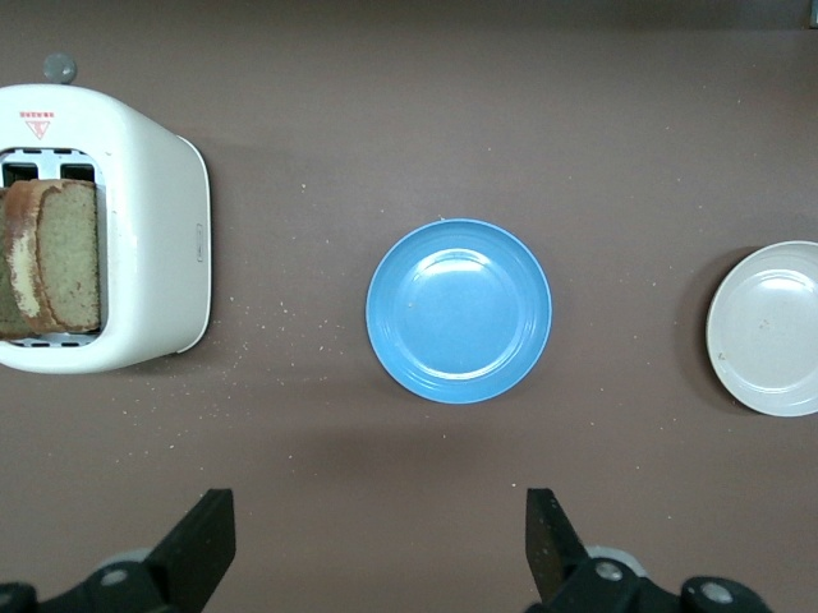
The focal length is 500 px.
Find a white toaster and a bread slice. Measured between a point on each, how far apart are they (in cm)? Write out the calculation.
White toaster: pixel (60, 130), depth ≈ 36.6 cm
Bread slice: pixel (53, 256), depth ≈ 31.9 cm
Gap in the image plane ≈ 10.3 cm
Depth gap = 36.6 - 31.9 = 4.7 cm
Straight-line distance = √(gap in the image plane² + depth gap²) = √(10.3² + 4.7²) = 11.3 cm
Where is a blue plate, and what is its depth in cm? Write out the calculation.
Pixel: (458, 300)
Opposite edges: (367, 311), (551, 311)
Size in the image = 551 - 367 = 184 px
True size ≈ 19.8 cm
Depth = focal length × true size / size in the image = 500 × 19.8 / 184 = 53.8 cm
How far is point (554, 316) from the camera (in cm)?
55.9
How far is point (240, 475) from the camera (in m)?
0.554
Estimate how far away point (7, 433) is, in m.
0.537
